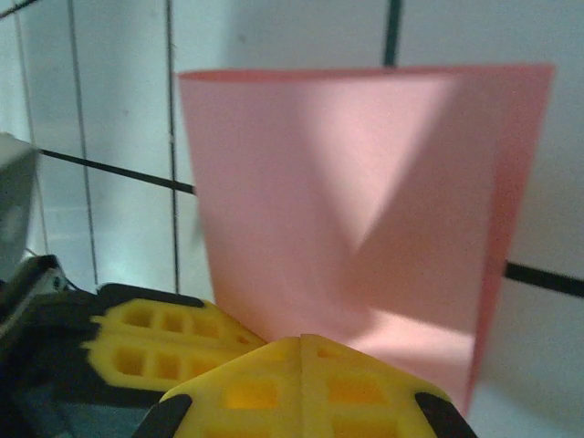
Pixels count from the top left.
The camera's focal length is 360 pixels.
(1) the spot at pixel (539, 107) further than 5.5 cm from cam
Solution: Yes.
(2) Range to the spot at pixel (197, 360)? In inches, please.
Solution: Approx. 4.7 in.
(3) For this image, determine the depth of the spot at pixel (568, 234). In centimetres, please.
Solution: Approx. 7.3 cm.
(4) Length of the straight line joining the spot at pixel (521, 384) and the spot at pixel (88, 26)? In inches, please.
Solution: Approx. 9.5 in.
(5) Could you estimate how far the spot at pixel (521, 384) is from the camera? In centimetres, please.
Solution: Approx. 8.3 cm.
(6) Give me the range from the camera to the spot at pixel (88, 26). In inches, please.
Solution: Approx. 7.5 in.
